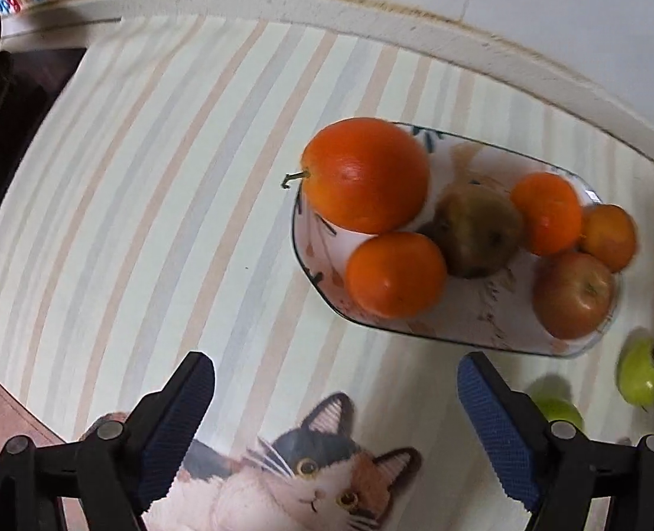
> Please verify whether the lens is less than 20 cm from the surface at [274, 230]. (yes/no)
No.
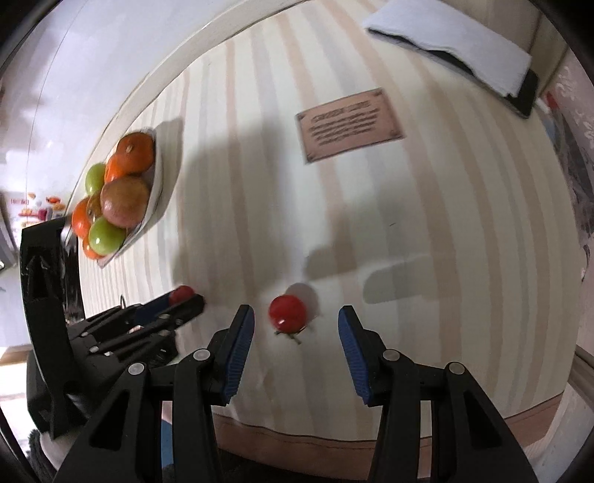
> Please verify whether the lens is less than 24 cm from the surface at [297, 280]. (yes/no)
Yes.
